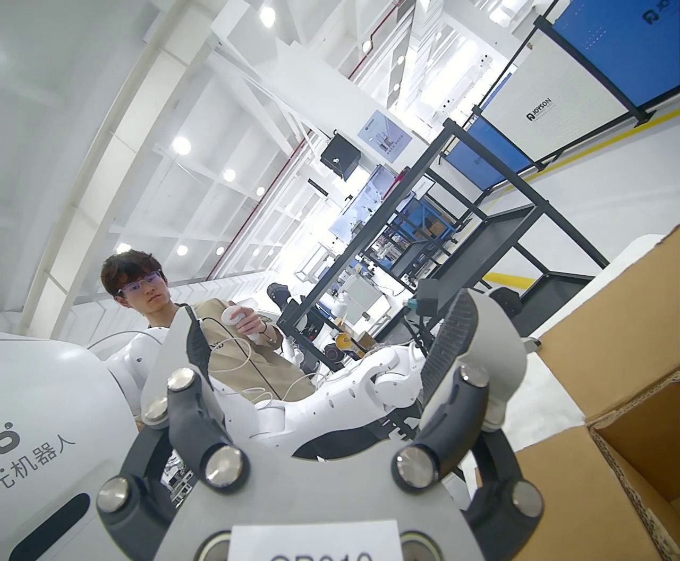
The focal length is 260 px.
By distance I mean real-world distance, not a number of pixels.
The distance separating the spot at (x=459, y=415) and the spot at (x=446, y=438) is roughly 0.3 inches.
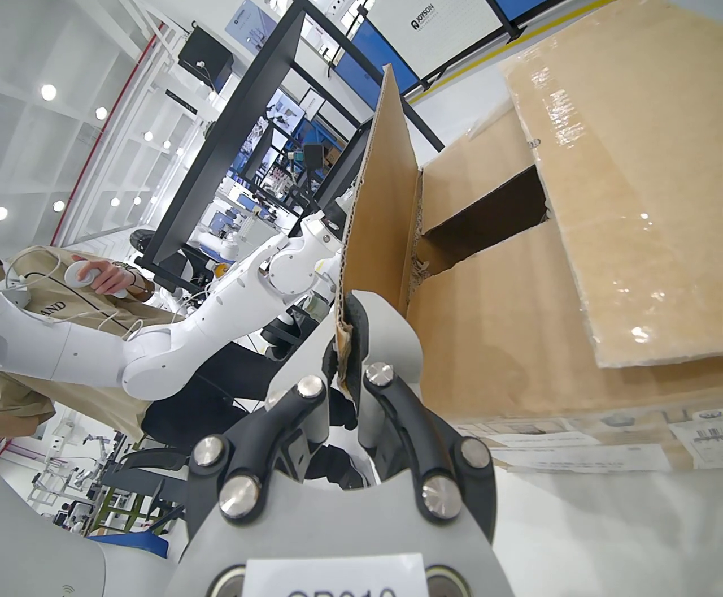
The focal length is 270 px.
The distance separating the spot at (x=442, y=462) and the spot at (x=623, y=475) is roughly 9.6 inches.
